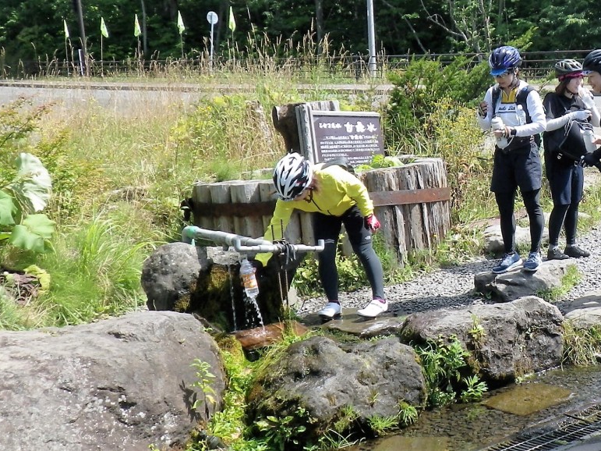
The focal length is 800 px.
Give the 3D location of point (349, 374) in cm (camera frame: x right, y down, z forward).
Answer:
(27, 82, 440)

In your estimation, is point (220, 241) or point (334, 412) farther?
point (220, 241)

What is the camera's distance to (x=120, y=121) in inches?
381

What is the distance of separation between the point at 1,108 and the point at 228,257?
321 centimetres

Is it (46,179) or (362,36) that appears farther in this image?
(362,36)

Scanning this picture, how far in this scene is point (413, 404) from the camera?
4541 mm

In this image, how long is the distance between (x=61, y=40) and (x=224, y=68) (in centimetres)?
3008

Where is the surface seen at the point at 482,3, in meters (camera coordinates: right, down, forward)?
(4.73, -5.75, 20.56)

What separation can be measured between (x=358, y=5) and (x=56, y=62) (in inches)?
935

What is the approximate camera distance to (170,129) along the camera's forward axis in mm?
9329

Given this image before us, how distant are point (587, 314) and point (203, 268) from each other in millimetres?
2664

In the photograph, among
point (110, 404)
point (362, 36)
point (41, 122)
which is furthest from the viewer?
point (362, 36)

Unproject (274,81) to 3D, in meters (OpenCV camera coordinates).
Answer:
(-0.33, -1.85, 10.32)

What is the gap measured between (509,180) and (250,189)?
7.17 ft

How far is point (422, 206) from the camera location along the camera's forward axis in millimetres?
7287

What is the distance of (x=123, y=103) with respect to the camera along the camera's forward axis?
10.8m

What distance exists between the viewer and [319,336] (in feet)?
15.5

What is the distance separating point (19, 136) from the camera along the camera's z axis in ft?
21.8

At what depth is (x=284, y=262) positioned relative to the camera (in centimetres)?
545

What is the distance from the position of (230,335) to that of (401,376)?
1309mm

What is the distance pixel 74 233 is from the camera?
6.64 m

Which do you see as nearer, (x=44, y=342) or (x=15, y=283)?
(x=44, y=342)

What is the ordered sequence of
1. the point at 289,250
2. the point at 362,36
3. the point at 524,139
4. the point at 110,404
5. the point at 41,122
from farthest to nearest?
the point at 362,36, the point at 41,122, the point at 524,139, the point at 289,250, the point at 110,404
